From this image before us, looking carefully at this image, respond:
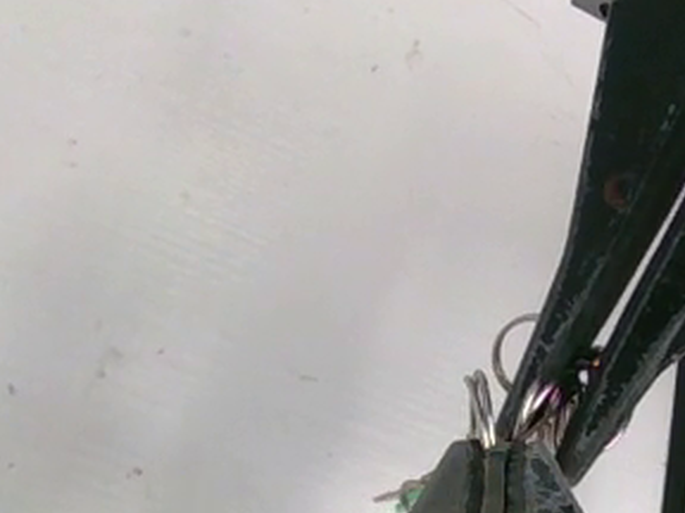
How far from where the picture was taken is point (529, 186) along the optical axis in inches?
18.97

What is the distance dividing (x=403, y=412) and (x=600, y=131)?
25.8cm

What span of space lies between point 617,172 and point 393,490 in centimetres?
25.0

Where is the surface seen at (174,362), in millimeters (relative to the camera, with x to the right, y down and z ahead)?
(-57, 38, 377)

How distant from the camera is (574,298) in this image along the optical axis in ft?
0.553

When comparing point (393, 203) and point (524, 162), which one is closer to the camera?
point (393, 203)

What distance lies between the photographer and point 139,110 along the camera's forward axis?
417mm

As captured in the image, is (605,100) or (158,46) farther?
(158,46)

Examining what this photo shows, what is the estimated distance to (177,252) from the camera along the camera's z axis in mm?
396

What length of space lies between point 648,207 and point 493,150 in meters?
0.327

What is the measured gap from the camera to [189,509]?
1.165 feet

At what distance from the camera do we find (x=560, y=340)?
17.2 cm

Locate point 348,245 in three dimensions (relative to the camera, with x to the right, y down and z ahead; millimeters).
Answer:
(4, -4, 427)

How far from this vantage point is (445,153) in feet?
1.541

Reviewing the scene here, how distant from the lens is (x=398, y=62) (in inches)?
18.95

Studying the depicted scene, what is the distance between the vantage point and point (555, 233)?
47.6 centimetres

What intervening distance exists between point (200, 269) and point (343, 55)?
13.0 cm

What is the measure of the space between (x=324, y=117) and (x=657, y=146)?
1.001 feet

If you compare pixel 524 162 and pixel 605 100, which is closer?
pixel 605 100

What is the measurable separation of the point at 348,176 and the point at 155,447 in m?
0.143

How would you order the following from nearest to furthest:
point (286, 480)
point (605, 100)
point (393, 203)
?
1. point (605, 100)
2. point (286, 480)
3. point (393, 203)

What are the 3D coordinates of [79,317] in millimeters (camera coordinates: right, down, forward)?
(-88, 21, 371)

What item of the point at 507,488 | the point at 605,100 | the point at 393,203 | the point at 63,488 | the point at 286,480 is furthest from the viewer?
the point at 393,203
